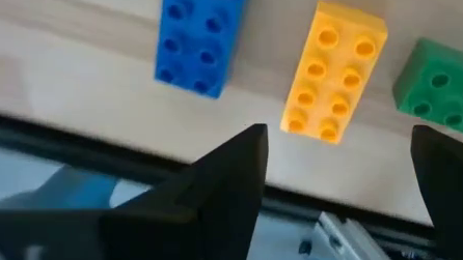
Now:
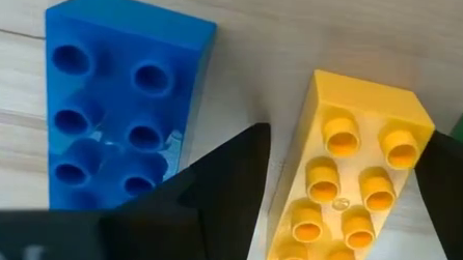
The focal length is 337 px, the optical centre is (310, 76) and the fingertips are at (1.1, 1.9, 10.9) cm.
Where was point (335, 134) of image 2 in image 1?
[322, 32]
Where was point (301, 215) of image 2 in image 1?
[301, 87]
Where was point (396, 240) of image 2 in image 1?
[360, 131]
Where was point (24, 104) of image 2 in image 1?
[144, 10]
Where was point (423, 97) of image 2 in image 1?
[389, 22]
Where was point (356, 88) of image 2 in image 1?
[344, 11]
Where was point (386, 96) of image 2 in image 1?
[363, 17]
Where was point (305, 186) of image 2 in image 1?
[303, 69]
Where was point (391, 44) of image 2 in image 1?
out of view
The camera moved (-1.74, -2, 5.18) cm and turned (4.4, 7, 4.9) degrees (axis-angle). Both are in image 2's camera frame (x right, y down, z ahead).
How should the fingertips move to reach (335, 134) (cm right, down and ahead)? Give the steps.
Same point in image 1: (322, 32)
Lens distortion: small
With the camera's turn undone = (322, 32) rotated by (-4.4, -7, -4.9) degrees = (278, 59)
Parallax in y = 59 - 134 = -75 px
Pixels from centre = 59 - 76 = -17 px
Depth = (focal length × move down - pixels from centre × move ahead) / parallax = (337 × (-2) - (-17) × 5.18) / (-75) = (-674 - (-88.06)) / (-75) = -585.94 / (-75) = 7.8 cm
Right of the camera = (x - centre x) × depth / focal length = (335 - 310) × 7.8 / 337 = 0.6 cm
Down from the camera = (y - centre y) × depth / focal length = (134 - 76) × 7.8 / 337 = 1.3 cm
From the fingertips = (right, down, depth) - fingertips = (0.6, 1.3, 7.8) - (1.1, 1.9, 10.9) = (-0.5, -0.6, -3.1) cm
Between the fingers? maybe
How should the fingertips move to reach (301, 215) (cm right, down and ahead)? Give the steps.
Same point in image 1: (301, 87)
Lens distortion: small
With the camera's turn undone = (301, 87) rotated by (-4.4, -7, -4.9) degrees = (261, 116)
Parallax in y = 116 - 215 = -99 px
Pixels from centre = 116 - 76 = 40 px
Depth = (focal length × move down - pixels from centre × move ahead) / parallax = (337 × (-2) - 40 × 5.18) / (-99) = (-674 - 207.2) / (-99) = -881.2 / (-99) = 8.9 cm
Right of the camera = (x - centre x) × depth / focal length = (301 - 310) × 8.9 / 337 = -0.2 cm
Down from the camera = (y - centre y) × depth / focal length = (215 - 76) × 8.9 / 337 = 3.7 cm
From the fingertips = (right, down, depth) - fingertips = (-0.2, 3.7, 8.9) - (1.1, 1.9, 10.9) = (-1.3, 1.8, -2.0) cm
Between the fingers? maybe
